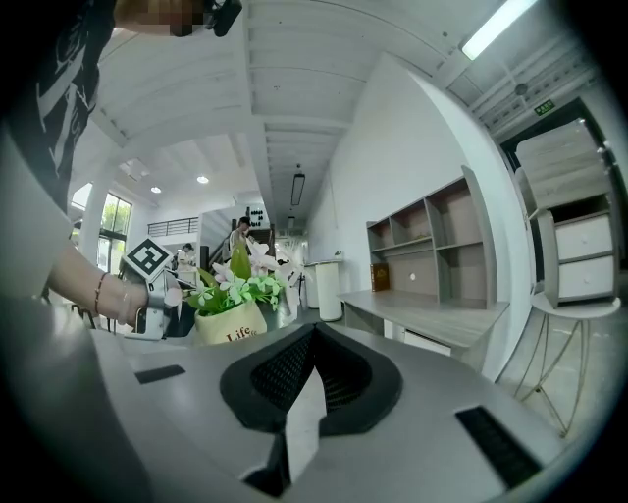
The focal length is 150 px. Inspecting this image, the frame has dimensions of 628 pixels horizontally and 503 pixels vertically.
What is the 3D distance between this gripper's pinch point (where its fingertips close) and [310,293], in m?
2.445

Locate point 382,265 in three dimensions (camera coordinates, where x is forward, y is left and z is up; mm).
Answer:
(1211, -593, -133)

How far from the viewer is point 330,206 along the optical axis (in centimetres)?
274.7

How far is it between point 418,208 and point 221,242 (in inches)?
177.12

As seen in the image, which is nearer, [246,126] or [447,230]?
[447,230]

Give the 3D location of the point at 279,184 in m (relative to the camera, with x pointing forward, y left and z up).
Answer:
(3.253, 0.811, 1.554)

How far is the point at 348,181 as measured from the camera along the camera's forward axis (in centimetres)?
191.0

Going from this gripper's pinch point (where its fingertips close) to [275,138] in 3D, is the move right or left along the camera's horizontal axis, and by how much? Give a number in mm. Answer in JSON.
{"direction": "left", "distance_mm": 604}

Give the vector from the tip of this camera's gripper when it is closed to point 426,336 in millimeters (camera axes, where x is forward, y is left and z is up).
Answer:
(271, -378, -231)

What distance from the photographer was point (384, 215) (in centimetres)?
125.7

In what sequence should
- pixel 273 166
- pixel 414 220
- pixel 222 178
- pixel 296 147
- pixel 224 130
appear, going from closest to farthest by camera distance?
pixel 414 220
pixel 224 130
pixel 296 147
pixel 273 166
pixel 222 178

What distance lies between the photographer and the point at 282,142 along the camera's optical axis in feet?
6.897

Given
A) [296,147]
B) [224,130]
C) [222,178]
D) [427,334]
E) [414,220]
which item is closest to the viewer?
[427,334]

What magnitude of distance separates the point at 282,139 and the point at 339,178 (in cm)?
113.0

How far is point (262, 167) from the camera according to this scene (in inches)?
94.26

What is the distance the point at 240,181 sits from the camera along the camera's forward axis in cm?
357.1

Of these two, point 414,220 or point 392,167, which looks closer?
point 414,220

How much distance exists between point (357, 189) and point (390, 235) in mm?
810

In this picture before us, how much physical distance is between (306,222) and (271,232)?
1.252 metres

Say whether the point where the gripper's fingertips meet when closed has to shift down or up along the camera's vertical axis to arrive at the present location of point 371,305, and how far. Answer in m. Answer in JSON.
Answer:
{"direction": "down", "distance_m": 0.267}

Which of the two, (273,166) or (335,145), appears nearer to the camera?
(335,145)

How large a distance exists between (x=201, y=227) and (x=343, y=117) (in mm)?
3576

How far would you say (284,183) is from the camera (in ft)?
10.645

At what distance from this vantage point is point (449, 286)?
64.0 centimetres

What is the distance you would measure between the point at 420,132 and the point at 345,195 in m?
1.339

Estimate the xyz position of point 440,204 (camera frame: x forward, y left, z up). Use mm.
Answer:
(694, -743, 268)

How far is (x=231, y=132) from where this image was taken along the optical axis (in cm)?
152.6
